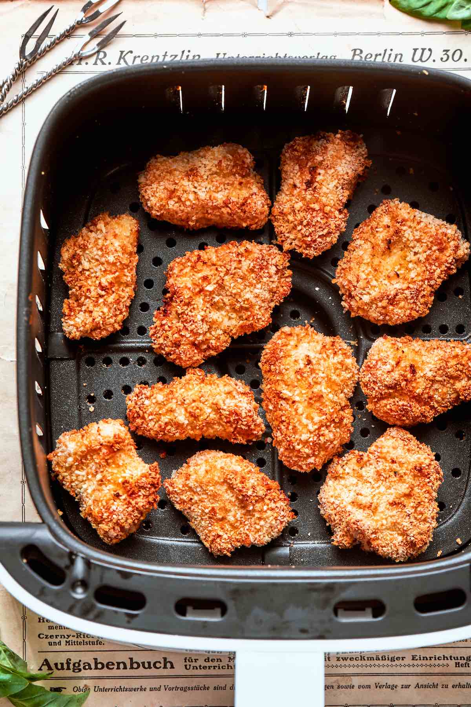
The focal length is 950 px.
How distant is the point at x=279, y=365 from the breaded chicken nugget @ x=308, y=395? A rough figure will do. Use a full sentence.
The breaded chicken nugget @ x=308, y=395 and the point at x=279, y=365 are 2cm apart.
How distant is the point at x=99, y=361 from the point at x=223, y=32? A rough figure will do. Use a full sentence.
The point at x=223, y=32 and the point at x=99, y=361 are 17cm apart.
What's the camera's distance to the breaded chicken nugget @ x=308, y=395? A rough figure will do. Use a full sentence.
The camera is separated from the breaded chicken nugget @ x=308, y=395 by 44cm.
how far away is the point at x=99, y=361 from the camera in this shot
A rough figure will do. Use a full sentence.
The point at x=99, y=361 lies at roughly 45cm from the camera.
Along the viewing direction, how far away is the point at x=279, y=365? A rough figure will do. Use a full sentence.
The picture puts the point at x=279, y=365 at a depth of 44cm.
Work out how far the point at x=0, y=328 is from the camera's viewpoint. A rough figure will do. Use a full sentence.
The depth at the point at x=0, y=328 is 46cm.
